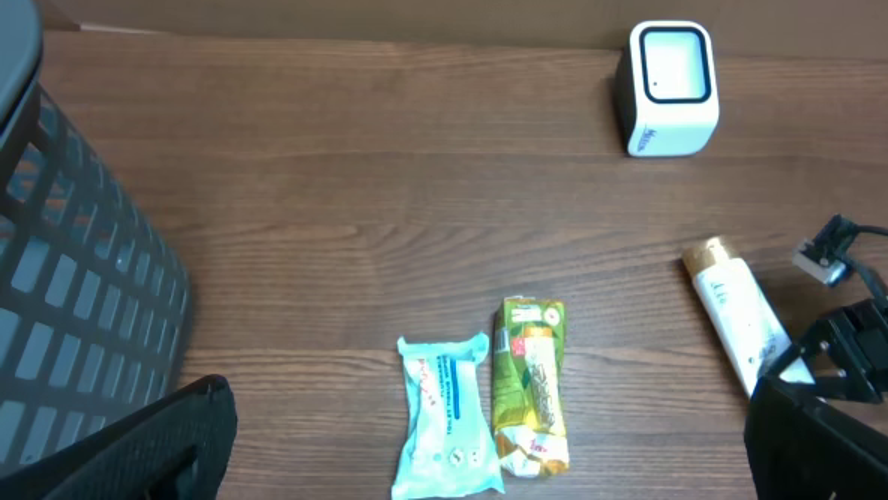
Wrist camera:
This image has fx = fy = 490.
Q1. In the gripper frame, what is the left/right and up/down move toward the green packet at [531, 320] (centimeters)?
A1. Shift 4.0 centimeters right and 16.9 centimeters down.

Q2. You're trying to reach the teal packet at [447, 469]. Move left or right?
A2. Looks like left.

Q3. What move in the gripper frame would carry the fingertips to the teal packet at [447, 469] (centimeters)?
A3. Shift 2.6 centimeters left, 25.0 centimeters down and 17.9 centimeters forward.

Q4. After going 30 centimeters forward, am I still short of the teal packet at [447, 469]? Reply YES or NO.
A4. NO

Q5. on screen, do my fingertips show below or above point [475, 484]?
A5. The fingertips appear above point [475, 484] in the picture.

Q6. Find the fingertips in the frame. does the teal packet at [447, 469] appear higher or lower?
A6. The teal packet at [447, 469] is lower in the frame.

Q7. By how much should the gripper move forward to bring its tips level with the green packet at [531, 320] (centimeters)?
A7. About 25.5 centimeters.

